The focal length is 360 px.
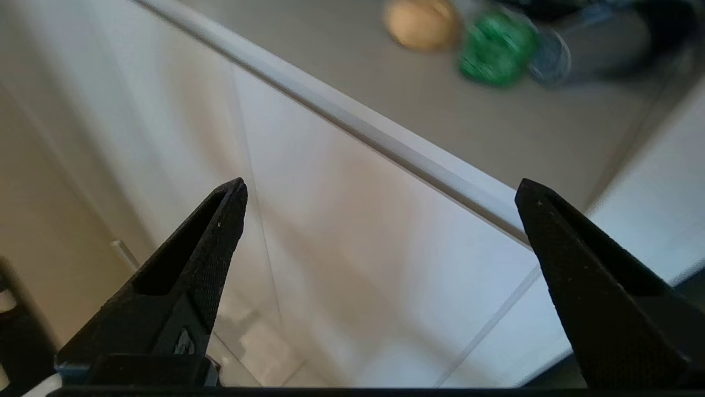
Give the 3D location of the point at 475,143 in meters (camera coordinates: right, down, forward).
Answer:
(0.109, -0.051, 0.321)

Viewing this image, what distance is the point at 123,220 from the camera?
112.7cm

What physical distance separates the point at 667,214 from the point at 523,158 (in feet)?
0.352

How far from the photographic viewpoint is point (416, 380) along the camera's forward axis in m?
0.720

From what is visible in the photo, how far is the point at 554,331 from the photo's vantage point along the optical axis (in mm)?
366

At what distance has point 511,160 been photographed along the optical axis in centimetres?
30.6

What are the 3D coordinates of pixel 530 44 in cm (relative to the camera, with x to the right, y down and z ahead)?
(17.8, -15.7, 35.7)

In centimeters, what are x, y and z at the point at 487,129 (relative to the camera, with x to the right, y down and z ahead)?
(12.4, -6.6, 33.2)

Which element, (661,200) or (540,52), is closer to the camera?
(661,200)

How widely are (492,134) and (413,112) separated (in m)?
0.076

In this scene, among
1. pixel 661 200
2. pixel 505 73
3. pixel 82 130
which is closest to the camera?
pixel 661 200

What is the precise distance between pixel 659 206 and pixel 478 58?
222 millimetres

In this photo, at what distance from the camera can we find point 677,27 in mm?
387

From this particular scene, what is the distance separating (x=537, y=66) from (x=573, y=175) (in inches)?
6.40

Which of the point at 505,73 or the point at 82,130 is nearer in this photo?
the point at 505,73

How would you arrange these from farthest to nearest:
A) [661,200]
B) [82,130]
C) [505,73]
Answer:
[82,130], [505,73], [661,200]

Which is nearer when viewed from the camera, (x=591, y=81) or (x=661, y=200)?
(x=661, y=200)

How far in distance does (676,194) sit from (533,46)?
210 millimetres

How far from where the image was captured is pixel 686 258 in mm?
236

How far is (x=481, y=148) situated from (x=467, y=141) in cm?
1.4

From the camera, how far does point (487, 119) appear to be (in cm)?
34.2

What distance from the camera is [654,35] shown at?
38.9 centimetres

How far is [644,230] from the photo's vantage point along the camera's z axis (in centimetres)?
24.5
